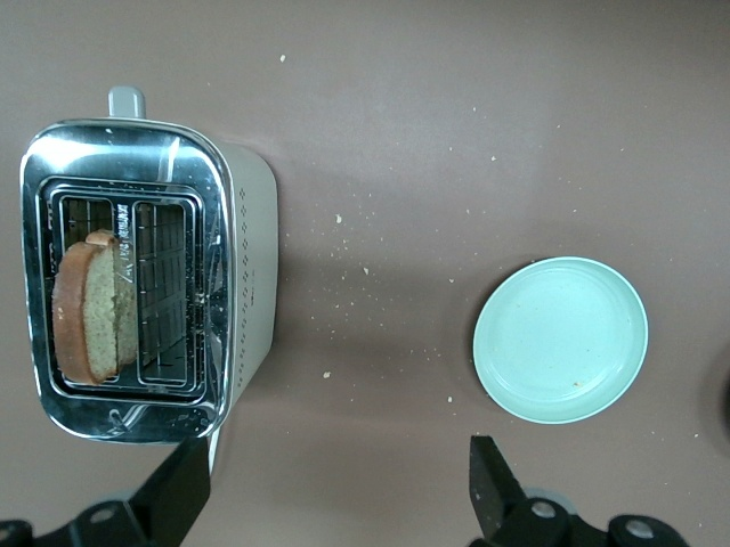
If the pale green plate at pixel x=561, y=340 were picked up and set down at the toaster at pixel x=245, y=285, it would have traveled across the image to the left.
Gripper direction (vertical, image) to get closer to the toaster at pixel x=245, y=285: up.
